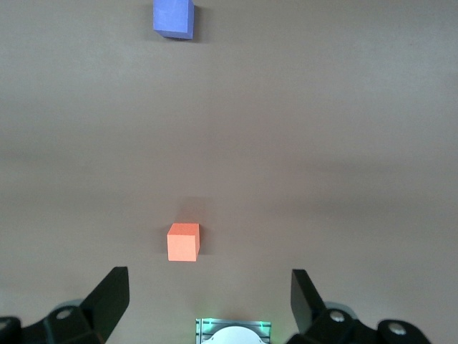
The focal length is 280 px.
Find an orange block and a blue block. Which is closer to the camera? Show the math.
Orange block: at (183, 239), depth ≈ 58.6 cm
Blue block: at (172, 14), depth ≈ 46.9 cm
Compare the depths: 46.9 < 58.6
Closer to the camera: blue block
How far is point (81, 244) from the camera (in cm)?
66.2
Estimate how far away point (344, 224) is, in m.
0.632
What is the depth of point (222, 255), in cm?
66.3
